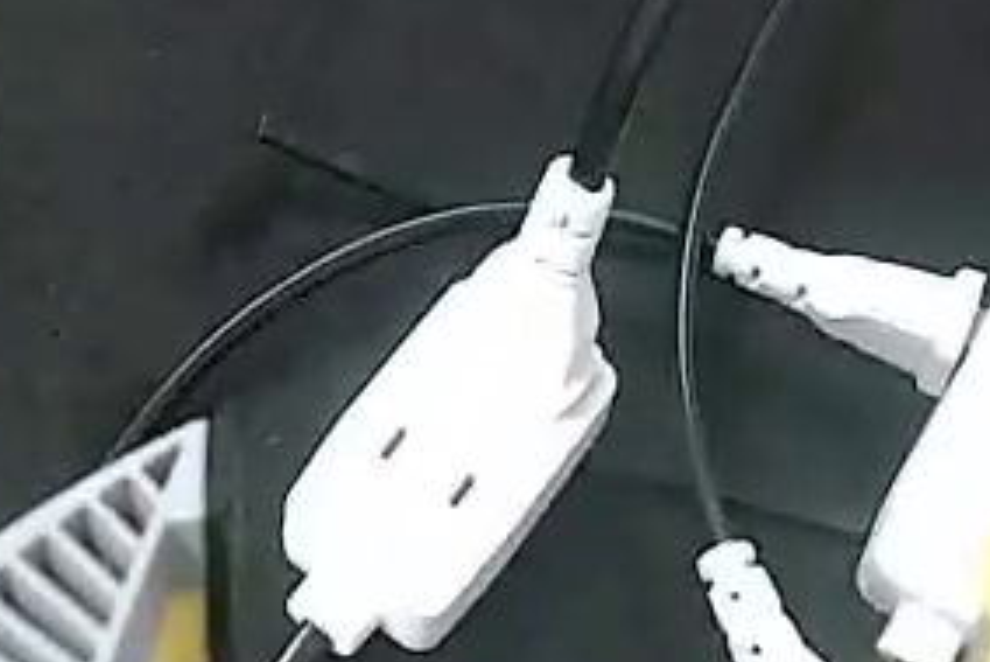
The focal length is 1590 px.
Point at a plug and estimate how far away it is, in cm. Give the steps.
Location: (435, 471)
Edges: (314, 625), (590, 280)
Size in the image = √((590 - 314)² + (625 - 280)²) = 442 px
True size ≈ 6.2 cm
Distance from the camera = focal length × true size / size in the image = 1590 × 6.2 / 442 = 22.3 cm
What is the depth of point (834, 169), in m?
0.279
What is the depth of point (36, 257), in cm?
26.8
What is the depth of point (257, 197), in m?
0.274
